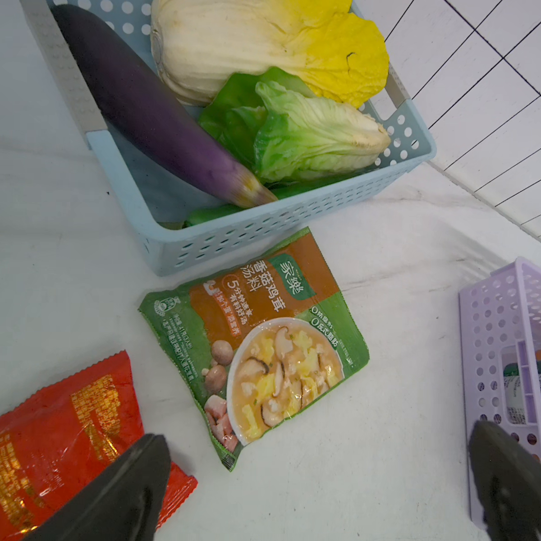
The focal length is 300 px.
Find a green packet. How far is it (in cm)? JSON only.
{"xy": [258, 333], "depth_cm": 23.3}
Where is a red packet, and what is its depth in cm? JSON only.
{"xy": [41, 451], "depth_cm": 14.6}
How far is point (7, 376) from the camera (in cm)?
16.7
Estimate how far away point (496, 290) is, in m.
0.345
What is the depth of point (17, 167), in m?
0.199
